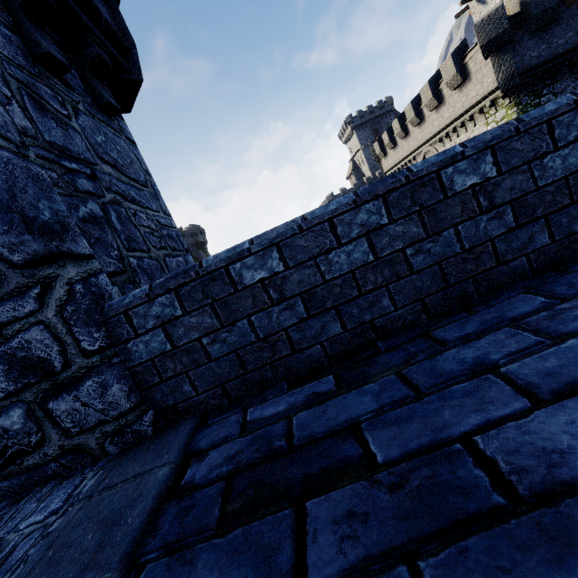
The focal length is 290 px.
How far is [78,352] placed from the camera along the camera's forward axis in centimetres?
191

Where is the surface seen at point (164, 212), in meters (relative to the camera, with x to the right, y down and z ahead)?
(-2.00, -1.23, 4.66)

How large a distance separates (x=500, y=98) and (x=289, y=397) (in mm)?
23199

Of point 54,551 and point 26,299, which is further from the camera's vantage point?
point 26,299

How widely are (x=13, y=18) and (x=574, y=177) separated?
507 centimetres

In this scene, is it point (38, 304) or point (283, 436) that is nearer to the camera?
point (283, 436)

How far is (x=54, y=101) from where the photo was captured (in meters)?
2.96

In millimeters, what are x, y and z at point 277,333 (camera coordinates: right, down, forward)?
(-79, 311, 2012)

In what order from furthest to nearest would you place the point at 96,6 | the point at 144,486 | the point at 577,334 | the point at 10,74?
the point at 96,6 > the point at 10,74 > the point at 144,486 > the point at 577,334

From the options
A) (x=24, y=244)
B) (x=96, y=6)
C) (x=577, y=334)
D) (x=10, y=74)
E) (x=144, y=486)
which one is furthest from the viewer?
(x=96, y=6)

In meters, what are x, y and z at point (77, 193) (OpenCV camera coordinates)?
(-1.96, -0.88, 2.67)

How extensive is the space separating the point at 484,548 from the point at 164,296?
6.30ft

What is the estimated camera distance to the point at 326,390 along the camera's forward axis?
5.69ft

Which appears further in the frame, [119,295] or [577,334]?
[119,295]

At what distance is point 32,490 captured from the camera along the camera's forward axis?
2.04 metres

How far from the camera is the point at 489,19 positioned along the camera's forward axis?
1531 centimetres

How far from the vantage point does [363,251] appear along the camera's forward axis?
194cm

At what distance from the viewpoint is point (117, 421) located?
1.99m

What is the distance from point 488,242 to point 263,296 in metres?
1.55

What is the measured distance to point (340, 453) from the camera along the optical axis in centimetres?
122

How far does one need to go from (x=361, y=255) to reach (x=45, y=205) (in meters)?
2.16

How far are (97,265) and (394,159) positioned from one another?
117ft

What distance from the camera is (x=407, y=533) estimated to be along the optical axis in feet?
2.66
